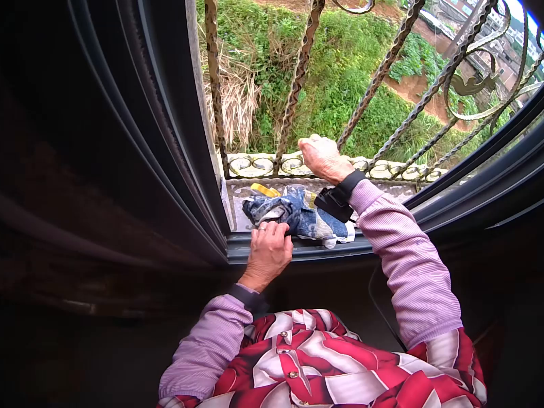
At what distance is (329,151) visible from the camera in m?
0.35

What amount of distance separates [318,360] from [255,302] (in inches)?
6.72

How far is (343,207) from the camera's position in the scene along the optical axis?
344mm

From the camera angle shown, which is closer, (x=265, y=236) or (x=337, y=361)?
(x=337, y=361)

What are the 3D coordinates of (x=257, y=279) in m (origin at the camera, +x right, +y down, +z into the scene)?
(-0.027, 0.136, 0.360)

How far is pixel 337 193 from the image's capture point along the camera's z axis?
33.2 cm

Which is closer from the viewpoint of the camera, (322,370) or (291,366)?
(322,370)

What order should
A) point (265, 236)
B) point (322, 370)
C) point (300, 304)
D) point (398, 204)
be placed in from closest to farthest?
point (322, 370) → point (398, 204) → point (265, 236) → point (300, 304)

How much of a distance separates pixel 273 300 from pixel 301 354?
107.8 centimetres

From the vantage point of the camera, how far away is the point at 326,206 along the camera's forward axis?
0.35 metres

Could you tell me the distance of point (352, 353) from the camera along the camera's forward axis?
20.5 centimetres

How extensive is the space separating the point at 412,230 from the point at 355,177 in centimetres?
12.5

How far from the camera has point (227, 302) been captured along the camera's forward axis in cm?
32.4

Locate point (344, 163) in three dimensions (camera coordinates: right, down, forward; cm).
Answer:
(12.4, -7.0, 33.9)

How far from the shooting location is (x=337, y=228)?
0.48 meters

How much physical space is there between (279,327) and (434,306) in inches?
11.33

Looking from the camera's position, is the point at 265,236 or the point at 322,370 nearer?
the point at 322,370

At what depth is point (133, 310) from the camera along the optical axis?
1.654ft

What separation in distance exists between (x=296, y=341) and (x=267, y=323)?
0.12 m

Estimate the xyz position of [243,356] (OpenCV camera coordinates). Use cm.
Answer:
(-4.1, 21.4, 23.3)

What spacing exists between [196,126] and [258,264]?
28.0 cm

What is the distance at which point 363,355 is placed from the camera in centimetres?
19.3

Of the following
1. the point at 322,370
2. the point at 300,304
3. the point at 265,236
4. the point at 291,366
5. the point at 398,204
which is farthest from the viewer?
the point at 300,304
